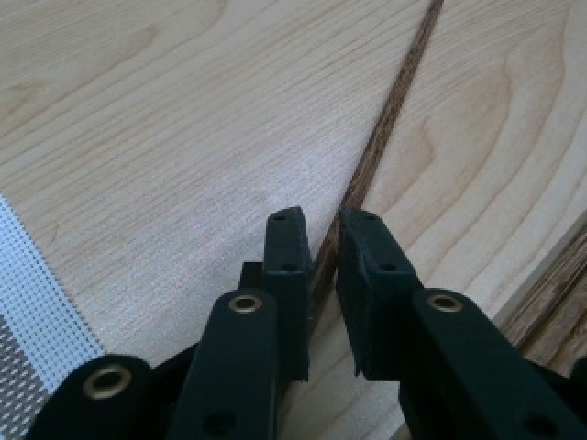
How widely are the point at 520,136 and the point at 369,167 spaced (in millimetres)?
60

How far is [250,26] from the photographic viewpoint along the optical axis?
15.5 centimetres

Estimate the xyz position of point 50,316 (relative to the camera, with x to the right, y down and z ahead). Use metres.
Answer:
(-0.061, 0.024, 0.098)

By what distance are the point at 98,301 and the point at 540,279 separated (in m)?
0.12

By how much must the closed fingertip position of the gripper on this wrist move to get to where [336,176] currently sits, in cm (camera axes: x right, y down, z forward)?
(0.7, -1.6, 1.6)

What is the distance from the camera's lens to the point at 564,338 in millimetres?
107

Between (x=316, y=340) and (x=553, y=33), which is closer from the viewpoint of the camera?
(x=316, y=340)

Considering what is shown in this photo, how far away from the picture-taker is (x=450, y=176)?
13.3 cm

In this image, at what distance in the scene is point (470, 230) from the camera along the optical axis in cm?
12.4

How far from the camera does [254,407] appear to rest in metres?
0.05

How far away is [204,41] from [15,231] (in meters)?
0.09

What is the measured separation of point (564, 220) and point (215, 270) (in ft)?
0.36

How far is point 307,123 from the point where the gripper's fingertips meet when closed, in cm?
4.3

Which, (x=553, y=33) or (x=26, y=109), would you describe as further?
(x=553, y=33)

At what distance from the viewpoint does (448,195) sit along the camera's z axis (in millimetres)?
130

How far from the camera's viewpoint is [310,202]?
0.12 meters

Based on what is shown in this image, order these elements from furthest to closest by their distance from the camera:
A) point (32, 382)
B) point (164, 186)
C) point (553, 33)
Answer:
point (553, 33) > point (164, 186) > point (32, 382)

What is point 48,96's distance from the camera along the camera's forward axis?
5.08 inches

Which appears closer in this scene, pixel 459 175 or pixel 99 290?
pixel 99 290

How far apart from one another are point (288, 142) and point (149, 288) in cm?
6.4

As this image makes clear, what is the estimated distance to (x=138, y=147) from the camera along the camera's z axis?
0.407 feet

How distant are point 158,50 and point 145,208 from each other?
66 mm

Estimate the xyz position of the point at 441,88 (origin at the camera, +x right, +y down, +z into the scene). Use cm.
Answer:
(5.5, -4.9, 15.1)

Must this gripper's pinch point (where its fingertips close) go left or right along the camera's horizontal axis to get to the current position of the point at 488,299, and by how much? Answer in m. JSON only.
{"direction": "right", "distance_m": 0.049}

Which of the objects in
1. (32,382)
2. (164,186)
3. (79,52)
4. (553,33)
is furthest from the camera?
(553,33)

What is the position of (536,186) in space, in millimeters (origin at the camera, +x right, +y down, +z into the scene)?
(81, -11, 135)

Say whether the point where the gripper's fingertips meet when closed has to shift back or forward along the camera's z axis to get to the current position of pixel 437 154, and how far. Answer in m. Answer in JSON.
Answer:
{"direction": "forward", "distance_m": 0.025}
